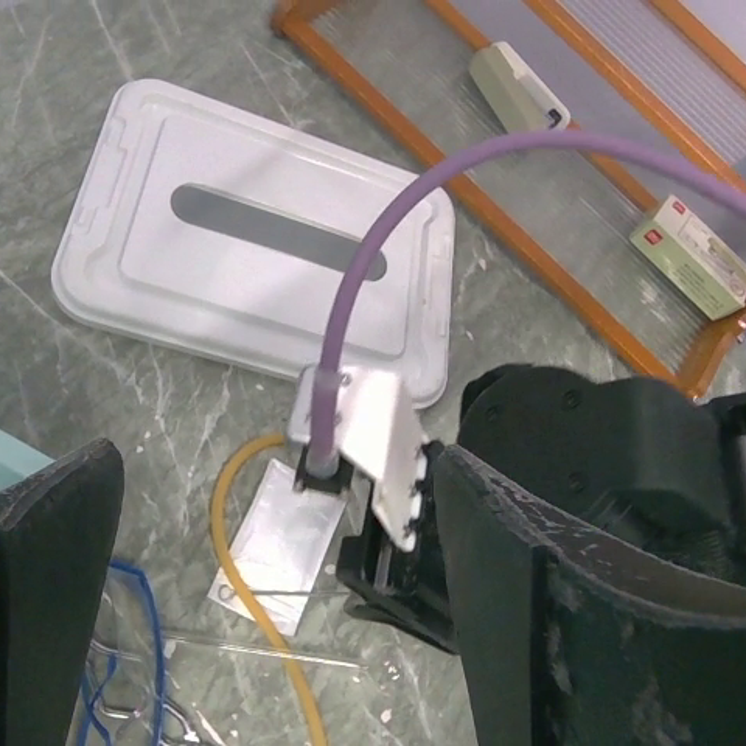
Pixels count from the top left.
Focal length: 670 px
### With +z pointing forward from the camera, does the small white packet at 289,524 have the greater z coordinate compared with the tubing at 322,439?
yes

### Which side edge, left or right, would the white lid at 212,185 leave the frame through if it took the shortest horizontal path out?
left

